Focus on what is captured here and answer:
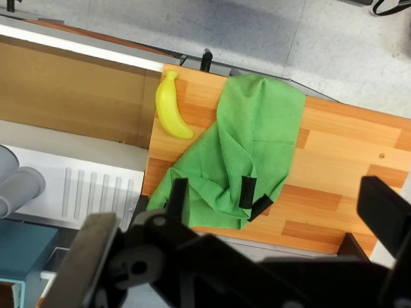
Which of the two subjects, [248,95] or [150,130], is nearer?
[248,95]

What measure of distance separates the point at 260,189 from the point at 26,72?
1.360 feet

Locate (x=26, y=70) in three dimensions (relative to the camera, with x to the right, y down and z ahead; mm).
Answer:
(-285, -133, 519)

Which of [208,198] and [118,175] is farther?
[118,175]

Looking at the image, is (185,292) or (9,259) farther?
(9,259)

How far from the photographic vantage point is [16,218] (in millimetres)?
504

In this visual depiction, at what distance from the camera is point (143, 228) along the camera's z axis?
11.2 centimetres

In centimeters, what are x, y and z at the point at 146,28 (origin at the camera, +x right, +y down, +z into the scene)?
(-17.0, -36.4, 92.3)

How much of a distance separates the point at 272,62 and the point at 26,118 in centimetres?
68.1

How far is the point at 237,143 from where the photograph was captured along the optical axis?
412 millimetres

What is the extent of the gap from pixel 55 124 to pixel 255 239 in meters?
0.388

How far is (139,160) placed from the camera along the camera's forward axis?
511mm

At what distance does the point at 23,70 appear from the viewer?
1.704 ft

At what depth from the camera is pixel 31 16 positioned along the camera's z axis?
835mm

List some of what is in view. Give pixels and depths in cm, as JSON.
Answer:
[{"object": "cloth", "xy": [261, 116], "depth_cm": 41.3}]

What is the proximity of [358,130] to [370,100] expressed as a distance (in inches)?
25.84

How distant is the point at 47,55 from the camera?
0.508m

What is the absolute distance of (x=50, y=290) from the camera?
0.083 metres
